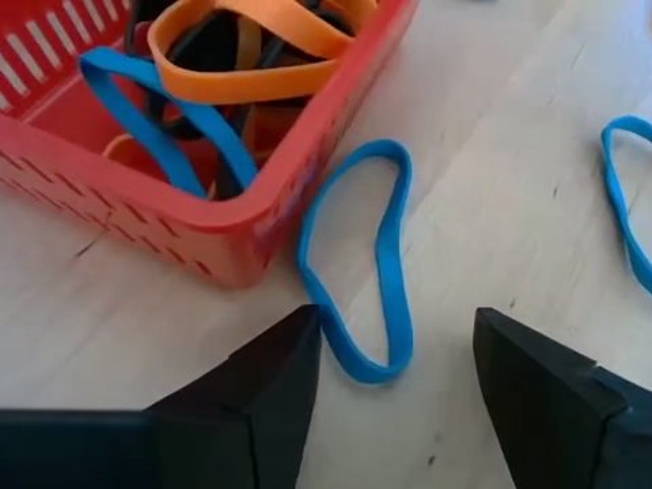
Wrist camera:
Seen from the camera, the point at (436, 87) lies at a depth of 15 cm.
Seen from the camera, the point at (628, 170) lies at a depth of 14 cm.
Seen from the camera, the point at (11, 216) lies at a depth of 12 cm.
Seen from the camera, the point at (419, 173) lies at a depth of 13 cm.
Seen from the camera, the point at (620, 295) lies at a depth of 12 cm.
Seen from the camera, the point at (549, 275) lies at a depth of 12 cm.
